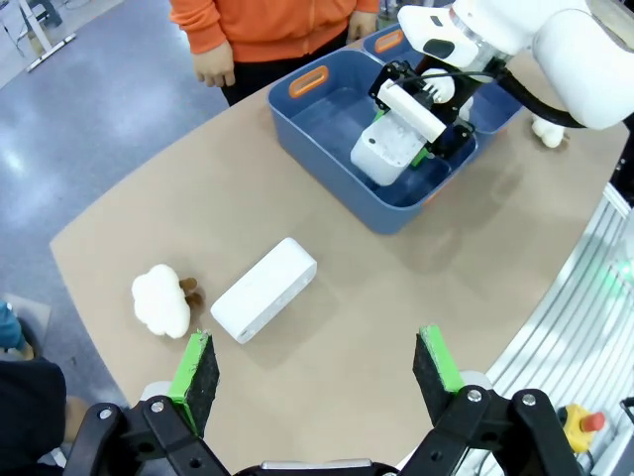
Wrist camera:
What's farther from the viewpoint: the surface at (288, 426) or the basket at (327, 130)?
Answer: Farther: the basket at (327, 130)
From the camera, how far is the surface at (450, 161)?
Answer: Around 54 centimeters.
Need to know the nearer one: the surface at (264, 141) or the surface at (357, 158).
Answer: The surface at (357, 158) is closer.
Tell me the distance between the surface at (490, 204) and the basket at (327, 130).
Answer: They're about 30 centimeters apart.
